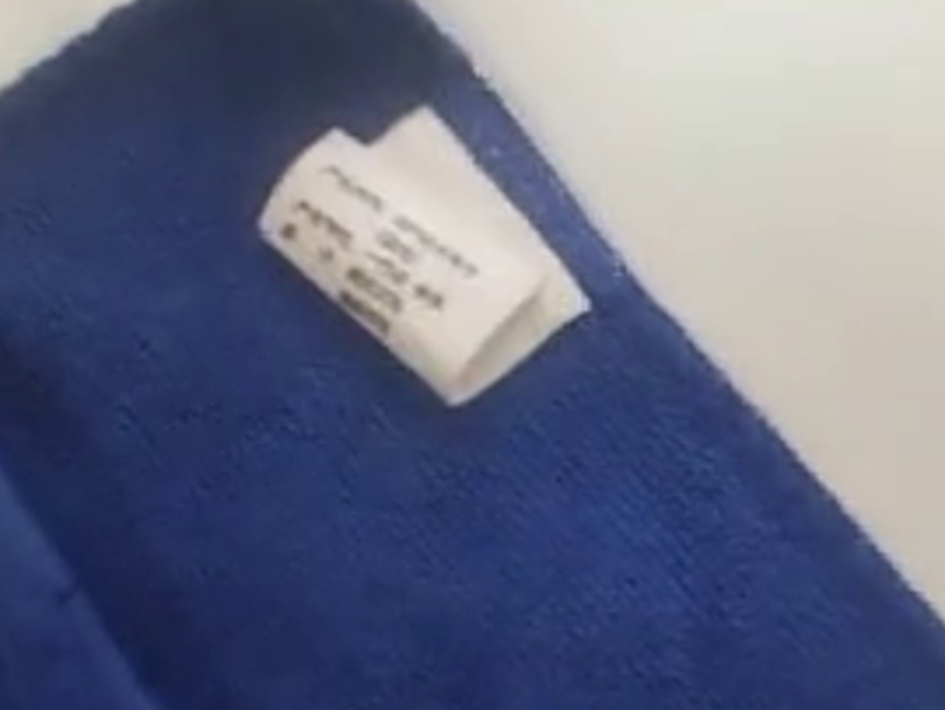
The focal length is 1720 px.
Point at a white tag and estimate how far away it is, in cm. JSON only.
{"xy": [421, 253], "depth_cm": 15.0}
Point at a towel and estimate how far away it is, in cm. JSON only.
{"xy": [617, 648], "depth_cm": 14.3}
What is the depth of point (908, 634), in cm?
14.3
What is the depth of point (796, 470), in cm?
14.6
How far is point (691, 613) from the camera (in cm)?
14.4
